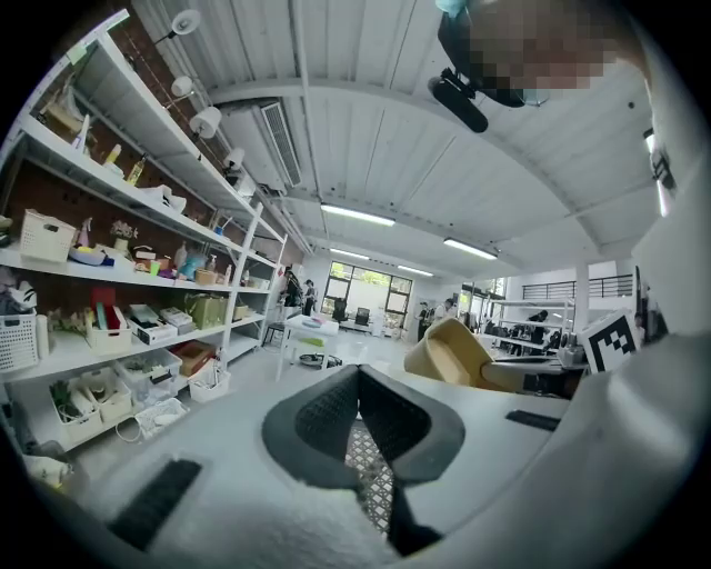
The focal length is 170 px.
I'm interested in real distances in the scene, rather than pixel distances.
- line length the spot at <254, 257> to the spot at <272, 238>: 0.7m
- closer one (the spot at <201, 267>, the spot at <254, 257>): the spot at <201, 267>
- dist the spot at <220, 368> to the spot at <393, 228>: 3.8m
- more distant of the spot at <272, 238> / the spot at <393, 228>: the spot at <393, 228>
